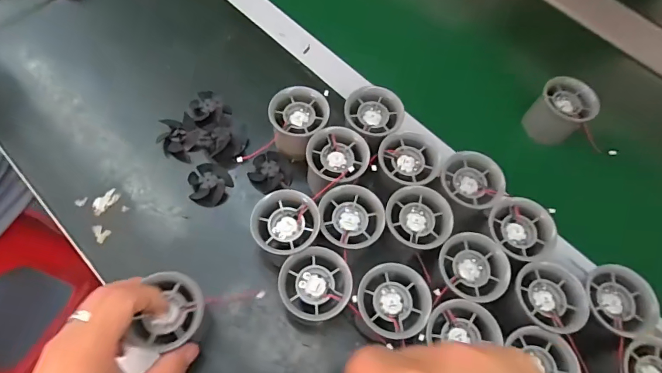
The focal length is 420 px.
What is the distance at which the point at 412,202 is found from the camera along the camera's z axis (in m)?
0.372

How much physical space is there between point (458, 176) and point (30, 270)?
2.436ft

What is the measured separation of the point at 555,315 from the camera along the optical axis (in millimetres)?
336

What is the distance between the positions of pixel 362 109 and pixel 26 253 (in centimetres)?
66.2

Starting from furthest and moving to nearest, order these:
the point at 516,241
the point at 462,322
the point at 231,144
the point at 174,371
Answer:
the point at 231,144 > the point at 516,241 > the point at 462,322 > the point at 174,371

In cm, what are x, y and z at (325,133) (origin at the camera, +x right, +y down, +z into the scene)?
(-0.6, -4.9, 38.2)

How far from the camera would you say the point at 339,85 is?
1.578 ft

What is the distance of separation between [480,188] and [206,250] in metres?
0.450

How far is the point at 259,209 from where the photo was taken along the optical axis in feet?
1.142

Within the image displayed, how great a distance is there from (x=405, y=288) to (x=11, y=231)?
684 millimetres

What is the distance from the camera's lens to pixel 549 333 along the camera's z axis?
323mm

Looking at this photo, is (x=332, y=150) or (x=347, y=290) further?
(x=332, y=150)

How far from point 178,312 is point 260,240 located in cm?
8.2

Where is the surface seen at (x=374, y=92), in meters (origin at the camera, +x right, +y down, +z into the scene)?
(0.042, -0.090, 0.406)

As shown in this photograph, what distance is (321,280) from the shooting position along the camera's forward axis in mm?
337

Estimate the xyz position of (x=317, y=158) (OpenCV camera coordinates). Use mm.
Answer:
(-12, -25, 379)

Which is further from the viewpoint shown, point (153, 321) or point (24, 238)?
point (24, 238)

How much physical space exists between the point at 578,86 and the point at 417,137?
193 millimetres

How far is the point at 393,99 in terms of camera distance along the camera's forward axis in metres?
0.402

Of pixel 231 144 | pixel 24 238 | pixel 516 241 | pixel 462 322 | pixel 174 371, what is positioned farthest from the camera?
pixel 24 238

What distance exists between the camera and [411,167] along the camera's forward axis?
38.9 centimetres

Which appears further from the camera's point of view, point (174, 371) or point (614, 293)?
point (614, 293)

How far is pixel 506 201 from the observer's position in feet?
1.214
